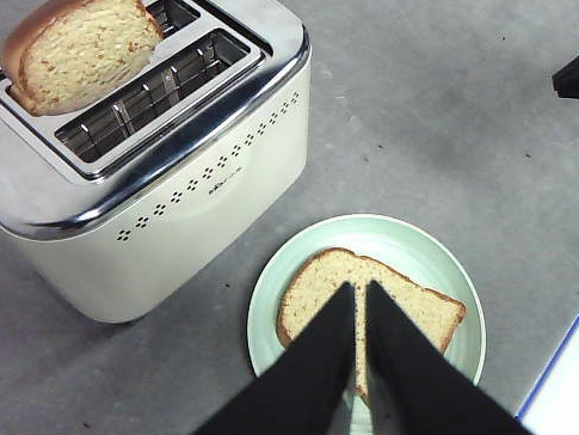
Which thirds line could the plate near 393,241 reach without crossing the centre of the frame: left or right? right
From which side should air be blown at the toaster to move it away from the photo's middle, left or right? right
